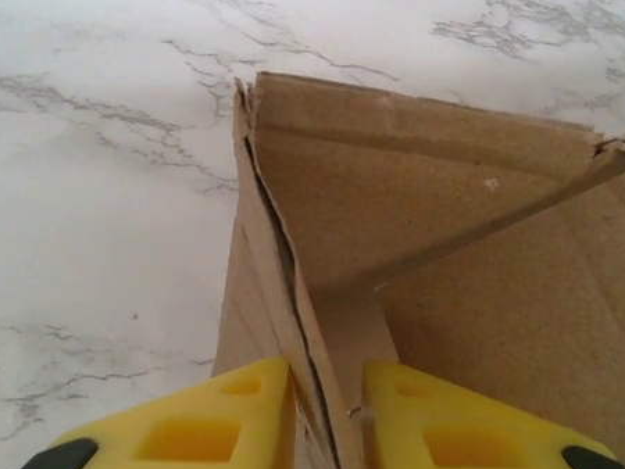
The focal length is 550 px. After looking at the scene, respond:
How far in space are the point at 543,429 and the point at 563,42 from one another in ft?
1.101

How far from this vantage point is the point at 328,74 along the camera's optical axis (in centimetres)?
28.3

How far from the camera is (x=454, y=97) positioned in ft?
0.964

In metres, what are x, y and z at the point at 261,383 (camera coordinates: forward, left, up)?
(0.082, 0.007, -0.022)

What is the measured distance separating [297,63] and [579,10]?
21.4cm

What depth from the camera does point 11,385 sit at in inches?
7.41

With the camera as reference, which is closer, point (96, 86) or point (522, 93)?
point (96, 86)

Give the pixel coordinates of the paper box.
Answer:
[439,207]

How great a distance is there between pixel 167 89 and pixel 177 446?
0.214 metres

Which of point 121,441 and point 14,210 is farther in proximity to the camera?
point 14,210

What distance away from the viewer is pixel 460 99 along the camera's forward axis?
0.295 m

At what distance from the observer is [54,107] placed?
240mm

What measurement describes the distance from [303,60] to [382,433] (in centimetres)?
24.6

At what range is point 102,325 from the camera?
0.203 meters

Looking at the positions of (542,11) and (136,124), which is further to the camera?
(542,11)

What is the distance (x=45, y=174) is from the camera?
225 mm

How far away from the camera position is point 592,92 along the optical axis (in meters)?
0.322

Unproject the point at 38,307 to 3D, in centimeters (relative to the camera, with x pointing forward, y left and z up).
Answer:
(20.1, 10.0, -2.7)
